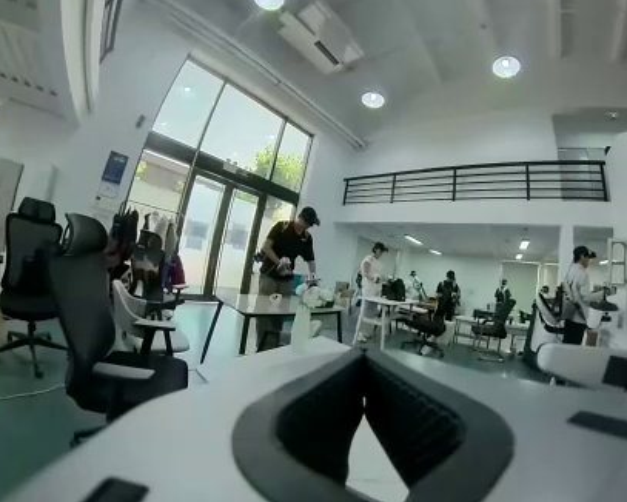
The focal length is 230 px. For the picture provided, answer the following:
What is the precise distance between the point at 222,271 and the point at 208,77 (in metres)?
3.896

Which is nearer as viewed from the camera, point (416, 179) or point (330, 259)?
point (416, 179)

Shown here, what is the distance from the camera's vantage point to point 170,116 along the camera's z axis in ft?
11.645

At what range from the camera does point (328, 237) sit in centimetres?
610.1

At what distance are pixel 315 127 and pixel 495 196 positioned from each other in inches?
178.72

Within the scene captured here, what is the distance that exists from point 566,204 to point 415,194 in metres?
3.088

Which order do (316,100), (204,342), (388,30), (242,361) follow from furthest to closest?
1. (316,100)
2. (388,30)
3. (204,342)
4. (242,361)

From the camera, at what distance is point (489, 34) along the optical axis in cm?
254.3

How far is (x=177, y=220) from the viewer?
12.998 ft

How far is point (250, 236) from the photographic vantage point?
5.017m

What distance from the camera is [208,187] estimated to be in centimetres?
433.7

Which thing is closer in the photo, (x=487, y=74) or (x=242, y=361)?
(x=242, y=361)

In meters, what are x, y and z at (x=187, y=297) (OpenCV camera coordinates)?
(-2.371, 0.885, 4.215)

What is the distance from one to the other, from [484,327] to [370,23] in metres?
5.971

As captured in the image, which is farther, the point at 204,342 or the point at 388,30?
the point at 388,30

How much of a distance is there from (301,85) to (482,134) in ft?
14.110

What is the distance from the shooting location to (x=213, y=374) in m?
0.731

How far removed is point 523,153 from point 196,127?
6.356m

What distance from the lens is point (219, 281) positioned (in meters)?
4.623

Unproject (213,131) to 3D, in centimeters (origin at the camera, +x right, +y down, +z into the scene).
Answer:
(-203.5, -228.6, 418.1)

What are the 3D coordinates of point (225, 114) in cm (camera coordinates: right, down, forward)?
(-189.2, -274.0, 430.6)

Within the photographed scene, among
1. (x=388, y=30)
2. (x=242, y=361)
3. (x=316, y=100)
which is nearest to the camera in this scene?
(x=242, y=361)

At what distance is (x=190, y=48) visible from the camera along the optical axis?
10.829 ft
